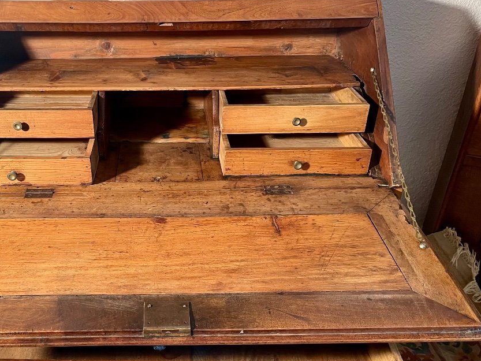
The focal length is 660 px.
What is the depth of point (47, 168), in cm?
135.3
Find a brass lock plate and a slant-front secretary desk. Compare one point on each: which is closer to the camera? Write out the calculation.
Brass lock plate: pixel (167, 318), depth ≈ 105.5 cm
Slant-front secretary desk: pixel (159, 207), depth ≈ 129.7 cm
Depths: 105.5 < 129.7
Answer: brass lock plate
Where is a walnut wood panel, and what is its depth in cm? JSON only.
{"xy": [129, 320], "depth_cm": 106.3}
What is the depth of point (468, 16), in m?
1.652
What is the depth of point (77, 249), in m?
1.190
